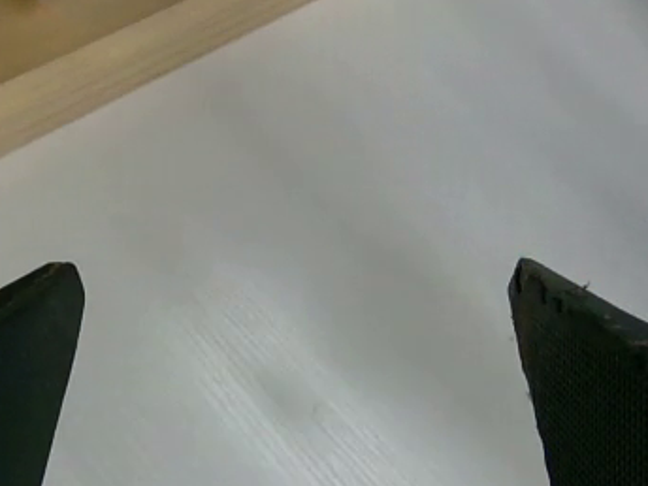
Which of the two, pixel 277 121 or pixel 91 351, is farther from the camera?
pixel 277 121

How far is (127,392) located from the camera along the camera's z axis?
0.375 m

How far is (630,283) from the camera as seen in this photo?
0.528 m

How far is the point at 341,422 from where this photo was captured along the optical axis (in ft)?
1.362

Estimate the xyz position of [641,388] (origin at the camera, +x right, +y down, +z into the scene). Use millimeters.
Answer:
(40, 18, 96)

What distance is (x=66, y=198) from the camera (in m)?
0.390

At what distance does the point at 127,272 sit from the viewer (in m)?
0.392

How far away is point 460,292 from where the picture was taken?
0.471m

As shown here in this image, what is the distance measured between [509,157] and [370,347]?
18.0 centimetres

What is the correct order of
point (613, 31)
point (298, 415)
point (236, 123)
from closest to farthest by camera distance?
point (298, 415) → point (236, 123) → point (613, 31)

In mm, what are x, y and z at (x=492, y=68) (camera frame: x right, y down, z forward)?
(123, -129, 540)

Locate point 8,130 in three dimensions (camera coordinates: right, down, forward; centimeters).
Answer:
(-15.9, -5.6, 35.9)

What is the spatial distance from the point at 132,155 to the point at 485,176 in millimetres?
238

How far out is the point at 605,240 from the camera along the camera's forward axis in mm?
532

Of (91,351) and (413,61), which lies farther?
(413,61)

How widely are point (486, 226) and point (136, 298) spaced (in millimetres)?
236

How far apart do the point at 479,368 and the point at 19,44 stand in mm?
331

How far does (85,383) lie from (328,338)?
0.447 feet

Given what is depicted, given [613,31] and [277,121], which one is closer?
[277,121]

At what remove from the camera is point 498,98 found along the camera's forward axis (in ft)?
1.750

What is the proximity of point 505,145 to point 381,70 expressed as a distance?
0.341ft

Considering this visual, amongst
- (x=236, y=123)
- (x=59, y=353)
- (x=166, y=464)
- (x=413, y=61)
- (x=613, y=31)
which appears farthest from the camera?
(x=613, y=31)

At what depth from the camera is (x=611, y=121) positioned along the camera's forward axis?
57.2 cm
